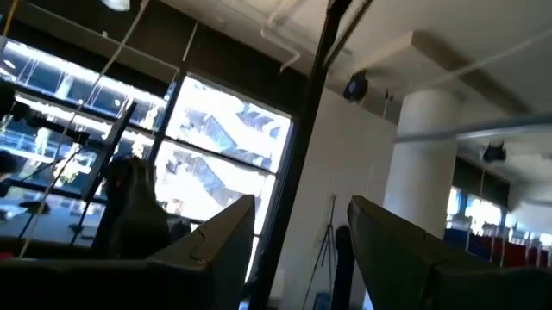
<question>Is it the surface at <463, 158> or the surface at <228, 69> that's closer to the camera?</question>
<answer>The surface at <228, 69> is nearer.</answer>
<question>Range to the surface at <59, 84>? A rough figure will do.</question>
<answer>9 feet or so.</answer>
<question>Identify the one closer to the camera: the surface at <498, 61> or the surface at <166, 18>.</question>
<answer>The surface at <498, 61> is in front.</answer>
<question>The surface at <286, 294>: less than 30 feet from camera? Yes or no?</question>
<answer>yes</answer>
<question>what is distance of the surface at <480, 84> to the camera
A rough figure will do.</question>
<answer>About 10 feet.</answer>
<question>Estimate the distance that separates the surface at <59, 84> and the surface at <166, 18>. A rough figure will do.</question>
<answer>It's about 4 feet.</answer>
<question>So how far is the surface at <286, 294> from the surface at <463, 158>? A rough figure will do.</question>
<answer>Just about 12 feet.</answer>
